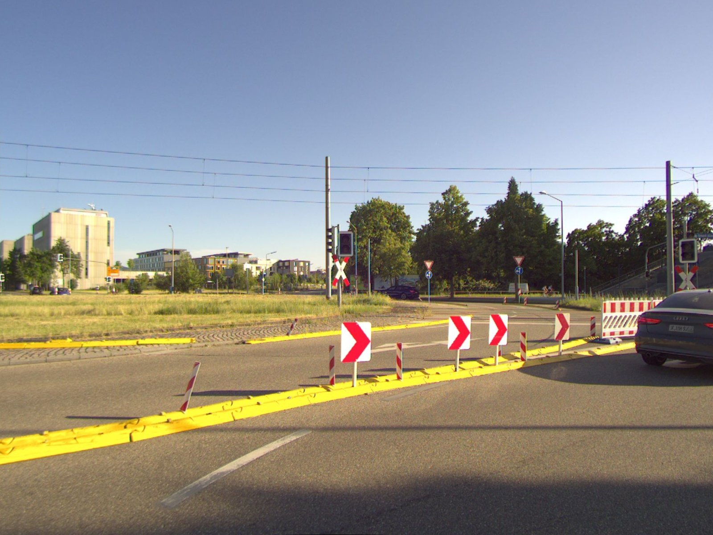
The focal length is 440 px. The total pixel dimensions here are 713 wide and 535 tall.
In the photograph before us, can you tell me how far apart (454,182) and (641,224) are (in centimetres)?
4743

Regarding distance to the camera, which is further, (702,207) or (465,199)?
(702,207)

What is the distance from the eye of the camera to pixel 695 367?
793 centimetres

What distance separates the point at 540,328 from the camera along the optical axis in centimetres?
1330

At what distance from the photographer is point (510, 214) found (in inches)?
1866

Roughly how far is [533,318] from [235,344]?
11.4 meters

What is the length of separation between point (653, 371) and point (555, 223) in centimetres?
4212

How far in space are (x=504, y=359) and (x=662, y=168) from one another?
2539cm

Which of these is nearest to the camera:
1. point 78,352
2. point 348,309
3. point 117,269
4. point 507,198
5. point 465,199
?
point 78,352

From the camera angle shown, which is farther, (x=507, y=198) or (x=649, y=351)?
(x=507, y=198)

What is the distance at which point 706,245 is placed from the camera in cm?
6566

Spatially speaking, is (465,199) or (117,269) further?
(117,269)

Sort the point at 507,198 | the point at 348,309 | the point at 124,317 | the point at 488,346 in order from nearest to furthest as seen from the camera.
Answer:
1. the point at 488,346
2. the point at 124,317
3. the point at 348,309
4. the point at 507,198

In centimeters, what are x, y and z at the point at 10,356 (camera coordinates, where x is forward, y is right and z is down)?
(741, -605, 150)

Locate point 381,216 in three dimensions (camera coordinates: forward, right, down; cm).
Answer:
(7436, 407, -829)

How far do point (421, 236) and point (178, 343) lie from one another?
146 ft

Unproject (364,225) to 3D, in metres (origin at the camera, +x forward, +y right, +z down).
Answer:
(74.48, 1.26, -6.79)

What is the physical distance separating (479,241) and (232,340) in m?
41.5

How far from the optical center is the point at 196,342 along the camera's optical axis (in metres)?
9.15

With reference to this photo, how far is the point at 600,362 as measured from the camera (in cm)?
828

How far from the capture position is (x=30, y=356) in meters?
7.45

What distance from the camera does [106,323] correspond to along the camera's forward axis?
447 inches

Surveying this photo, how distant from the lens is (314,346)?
9293 mm
